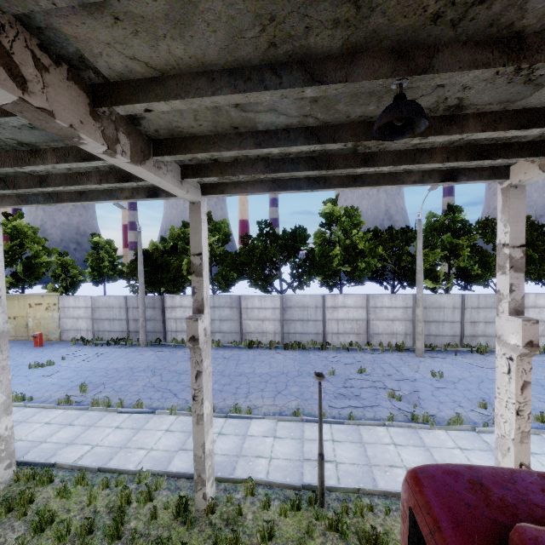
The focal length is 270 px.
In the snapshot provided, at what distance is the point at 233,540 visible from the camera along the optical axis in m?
6.02

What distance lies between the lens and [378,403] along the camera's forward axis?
38.2 feet

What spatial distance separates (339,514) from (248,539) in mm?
2091

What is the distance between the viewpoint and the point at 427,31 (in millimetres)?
2602

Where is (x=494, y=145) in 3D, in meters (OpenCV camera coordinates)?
(3.85, -2.21, 4.73)

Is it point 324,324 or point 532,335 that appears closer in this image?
point 532,335

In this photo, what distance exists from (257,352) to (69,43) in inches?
690

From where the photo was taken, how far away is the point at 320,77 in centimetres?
289

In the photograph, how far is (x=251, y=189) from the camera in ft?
20.8

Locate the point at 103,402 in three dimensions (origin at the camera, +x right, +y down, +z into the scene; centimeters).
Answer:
(-713, 548, 1149)

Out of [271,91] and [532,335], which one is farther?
[532,335]

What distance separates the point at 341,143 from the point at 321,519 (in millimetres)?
7991

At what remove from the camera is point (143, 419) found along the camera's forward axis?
1079 cm

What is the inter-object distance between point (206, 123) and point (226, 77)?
1143mm

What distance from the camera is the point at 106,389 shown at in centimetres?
1345

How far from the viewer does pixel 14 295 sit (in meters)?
22.6

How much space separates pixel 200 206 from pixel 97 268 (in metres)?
36.4

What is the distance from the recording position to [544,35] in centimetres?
262

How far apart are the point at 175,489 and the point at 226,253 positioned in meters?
18.8

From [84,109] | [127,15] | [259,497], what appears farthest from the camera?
[259,497]

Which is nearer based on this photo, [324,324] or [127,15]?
[127,15]

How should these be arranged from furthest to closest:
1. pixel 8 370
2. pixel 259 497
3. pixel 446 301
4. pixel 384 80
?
pixel 446 301 > pixel 8 370 > pixel 259 497 > pixel 384 80

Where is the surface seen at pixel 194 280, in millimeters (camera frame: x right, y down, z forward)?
(-1892, 196, 6617)
